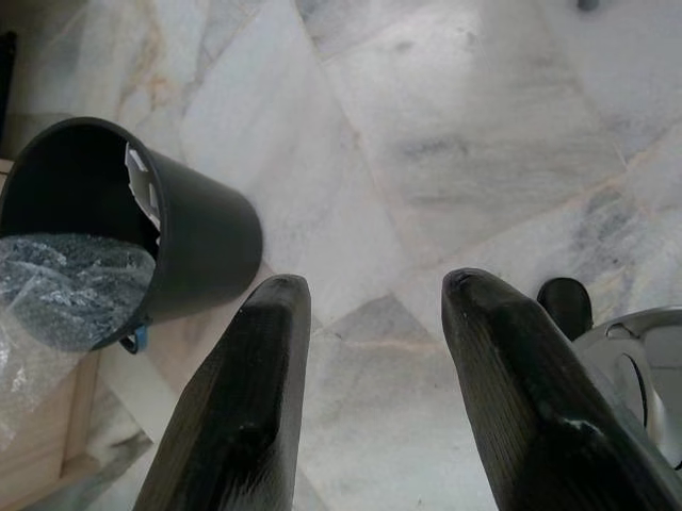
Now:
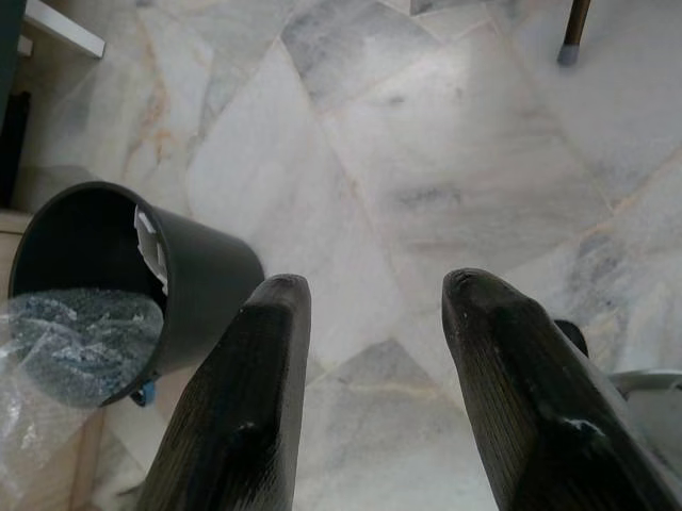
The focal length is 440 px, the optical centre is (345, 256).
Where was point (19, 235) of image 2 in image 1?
[5, 175]
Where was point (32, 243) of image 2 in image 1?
[19, 181]
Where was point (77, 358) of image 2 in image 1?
[66, 302]
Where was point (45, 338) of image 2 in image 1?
[33, 281]
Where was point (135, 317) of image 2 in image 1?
[128, 266]
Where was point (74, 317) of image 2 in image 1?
[63, 262]
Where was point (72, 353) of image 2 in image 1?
[62, 297]
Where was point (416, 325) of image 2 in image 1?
[416, 281]
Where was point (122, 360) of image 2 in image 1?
[113, 306]
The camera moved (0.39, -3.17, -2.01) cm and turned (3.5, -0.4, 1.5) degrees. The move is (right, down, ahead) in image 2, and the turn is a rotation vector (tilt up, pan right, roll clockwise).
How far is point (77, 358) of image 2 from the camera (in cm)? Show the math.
Same point in image 1: (66, 302)
Lens distortion: small
With the camera's turn undone = (66, 302) rotated by (-3.5, 0.4, -1.5) degrees = (70, 336)
Disparity in y = 336 - 358 = -22 px
Pixels from centre = 336 - 256 = 80 px
Depth = (focal length · move down - pixels from centre · move ahead) / disparity = (440 · (-3.17) - 80 · (-2.01)) / (-22) = (-1394.8 - (-160.8)) / (-22) = -1234 / (-22) = 56.1 cm
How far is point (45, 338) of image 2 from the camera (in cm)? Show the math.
Same point in image 1: (33, 281)
Lens distortion: small
With the camera's turn undone = (33, 281) rotated by (-3.5, 0.4, -1.5) degrees = (37, 316)
Disparity in y = 316 - 338 = -22 px
Pixels from centre = 316 - 256 = 60 px
Depth = (focal length · move down - pixels from centre · move ahead) / disparity = (440 · (-3.17) - 60 · (-2.01)) / (-22) = (-1394.8 - (-120.6)) / (-22) = -1274.2 / (-22) = 57.9 cm
